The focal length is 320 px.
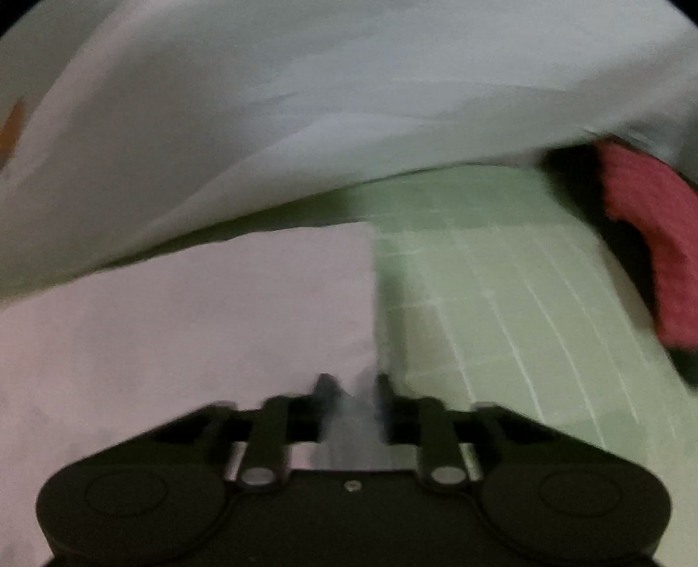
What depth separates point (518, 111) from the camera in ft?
0.558

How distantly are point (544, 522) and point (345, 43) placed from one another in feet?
0.639

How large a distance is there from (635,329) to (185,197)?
1.153 feet

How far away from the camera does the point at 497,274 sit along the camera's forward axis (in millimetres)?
221

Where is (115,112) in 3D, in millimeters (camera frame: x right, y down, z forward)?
(-141, -111, 125)

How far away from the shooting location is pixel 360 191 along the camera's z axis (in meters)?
0.279

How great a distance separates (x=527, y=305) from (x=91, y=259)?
1.163ft

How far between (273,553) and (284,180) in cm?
20.5

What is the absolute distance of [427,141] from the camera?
0.624 feet

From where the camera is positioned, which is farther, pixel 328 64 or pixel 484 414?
pixel 328 64

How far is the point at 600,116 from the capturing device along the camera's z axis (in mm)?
174

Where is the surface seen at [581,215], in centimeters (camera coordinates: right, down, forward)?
(23.1, -9.0, 27.0)

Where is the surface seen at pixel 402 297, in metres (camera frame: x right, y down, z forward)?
(0.028, -0.003, 0.207)

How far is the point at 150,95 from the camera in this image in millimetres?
125

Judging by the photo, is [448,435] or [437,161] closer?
[448,435]

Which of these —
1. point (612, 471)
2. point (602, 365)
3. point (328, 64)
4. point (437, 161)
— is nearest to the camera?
point (612, 471)

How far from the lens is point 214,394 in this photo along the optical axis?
152 millimetres

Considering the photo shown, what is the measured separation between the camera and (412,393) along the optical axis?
0.168 m

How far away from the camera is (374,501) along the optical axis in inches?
1.94

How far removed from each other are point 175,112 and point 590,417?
30.3 centimetres

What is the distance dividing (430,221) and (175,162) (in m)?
0.196

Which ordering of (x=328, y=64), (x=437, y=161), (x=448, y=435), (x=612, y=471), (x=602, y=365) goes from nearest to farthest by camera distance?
1. (x=612, y=471)
2. (x=448, y=435)
3. (x=328, y=64)
4. (x=602, y=365)
5. (x=437, y=161)

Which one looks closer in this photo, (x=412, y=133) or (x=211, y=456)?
(x=211, y=456)
